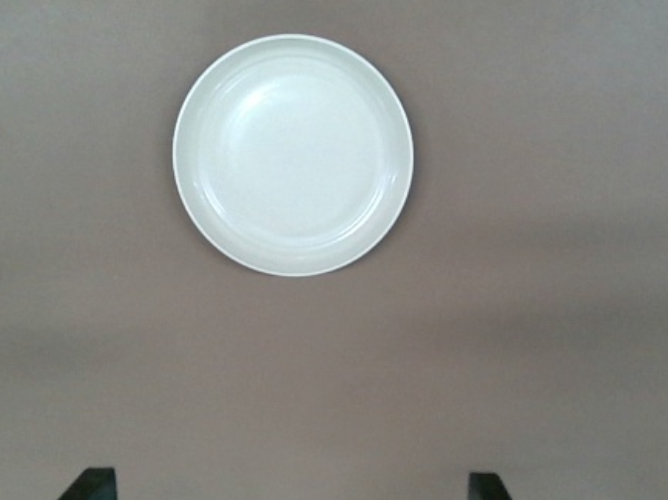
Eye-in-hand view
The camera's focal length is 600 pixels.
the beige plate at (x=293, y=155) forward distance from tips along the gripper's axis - 0.364 meters
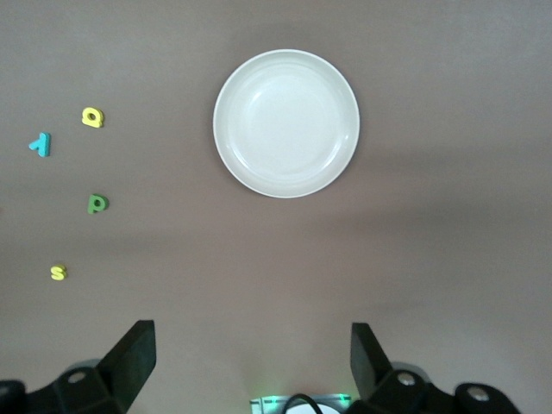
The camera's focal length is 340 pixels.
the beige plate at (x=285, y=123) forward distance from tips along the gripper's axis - 0.325 meters
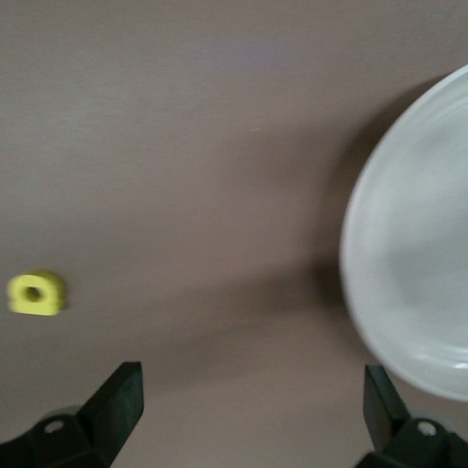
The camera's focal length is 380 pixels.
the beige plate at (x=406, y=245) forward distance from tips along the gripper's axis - 0.055 meters
